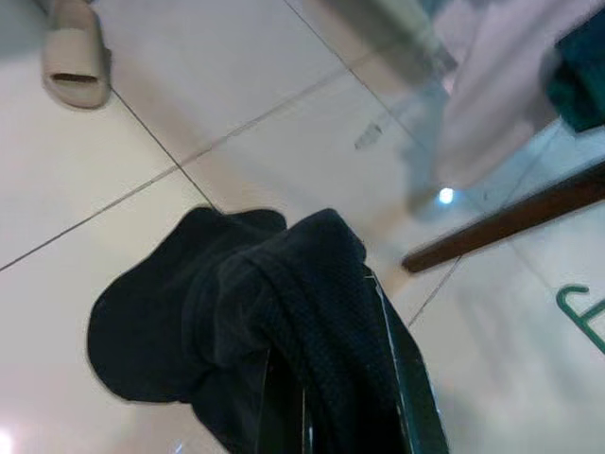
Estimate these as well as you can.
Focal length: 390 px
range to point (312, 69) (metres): 1.03
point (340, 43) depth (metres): 1.10
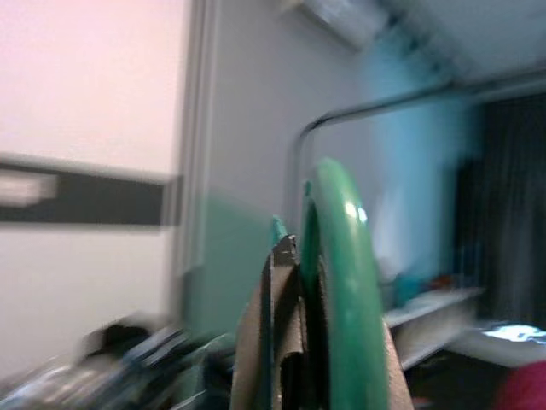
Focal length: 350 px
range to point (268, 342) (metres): 0.07
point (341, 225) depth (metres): 0.06
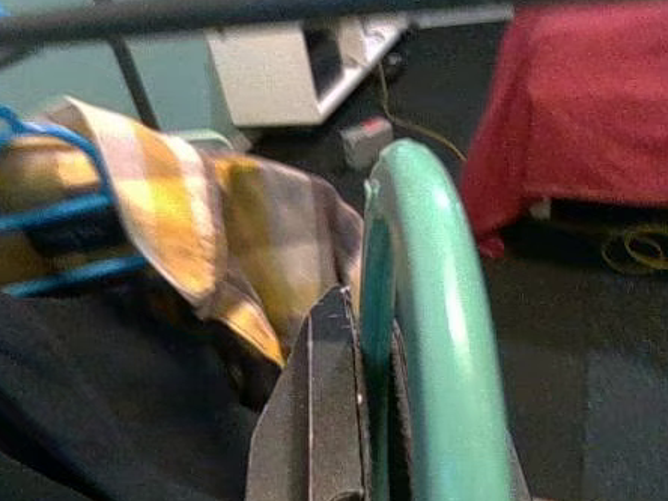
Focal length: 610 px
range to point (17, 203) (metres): 0.28
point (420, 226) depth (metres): 0.06
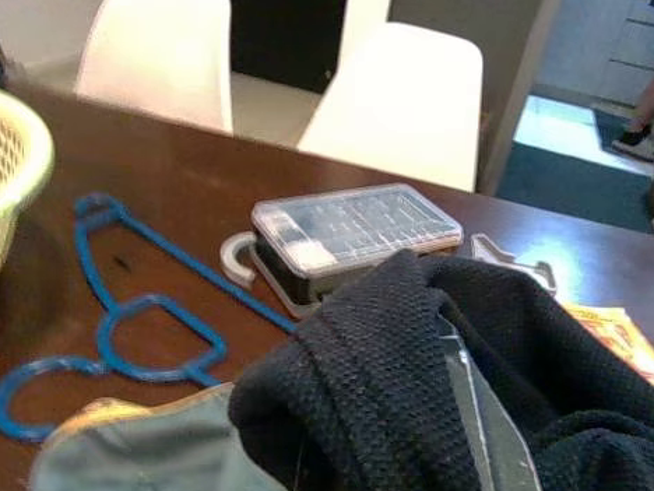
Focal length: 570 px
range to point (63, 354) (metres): 0.34
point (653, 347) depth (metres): 0.40
